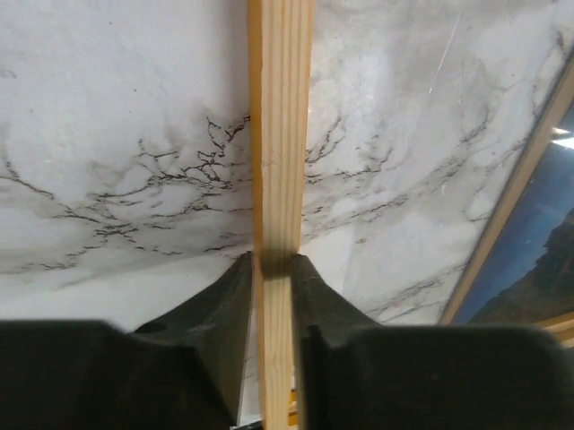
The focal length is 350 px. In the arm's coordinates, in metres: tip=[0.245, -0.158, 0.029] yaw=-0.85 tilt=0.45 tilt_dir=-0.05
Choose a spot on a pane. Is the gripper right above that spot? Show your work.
Pane: at (523, 284)
Going straight down, the gripper lands at: (273, 260)
Offset right in the picture ≈ 0.196 m
Offset up in the picture ≈ -0.083 m
Picture right, in the arm's axes = (cos(yaw), sin(yaw)) = (cos(-0.85), sin(-0.85)) = (0.660, -0.751)
Picture up, in the arm's axes = (-sin(yaw), cos(yaw)) = (0.751, 0.660)
Move = offset right * picture right + offset up * picture up = 0.196 * (0.660, -0.751) + (-0.083) * (0.751, 0.660) = (0.067, -0.202) m
New position = tip + move = (0.245, -0.158) + (0.067, -0.202) = (0.312, -0.360) m
Length of the move = sqrt(0.067^2 + (-0.202)^2) = 0.213 m
Lined up (within 0.02 m)? 0.213 >= 0.02, so no
